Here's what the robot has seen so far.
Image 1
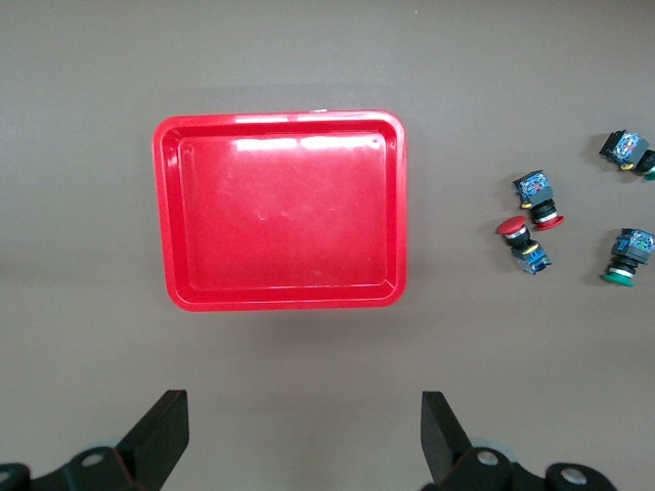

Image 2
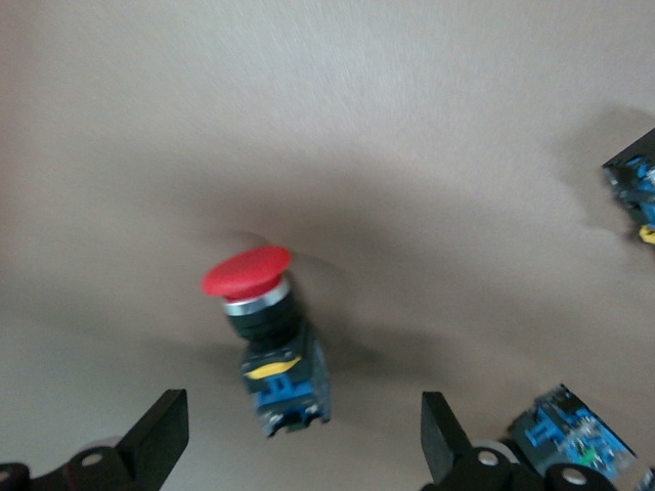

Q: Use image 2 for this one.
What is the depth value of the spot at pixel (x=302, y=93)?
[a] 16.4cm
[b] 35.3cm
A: a
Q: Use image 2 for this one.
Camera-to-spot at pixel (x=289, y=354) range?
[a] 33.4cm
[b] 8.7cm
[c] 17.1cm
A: c
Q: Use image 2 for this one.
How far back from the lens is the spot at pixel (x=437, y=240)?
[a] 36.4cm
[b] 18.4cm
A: b
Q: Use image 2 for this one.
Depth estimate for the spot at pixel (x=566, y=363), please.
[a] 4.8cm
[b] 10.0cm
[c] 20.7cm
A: c
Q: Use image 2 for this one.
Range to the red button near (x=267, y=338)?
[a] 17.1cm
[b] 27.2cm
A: a
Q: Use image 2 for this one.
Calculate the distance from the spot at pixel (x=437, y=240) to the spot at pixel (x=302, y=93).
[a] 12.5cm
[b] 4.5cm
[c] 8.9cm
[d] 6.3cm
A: c
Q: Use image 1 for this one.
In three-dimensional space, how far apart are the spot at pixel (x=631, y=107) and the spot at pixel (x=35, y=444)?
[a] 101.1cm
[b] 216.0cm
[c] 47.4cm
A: a
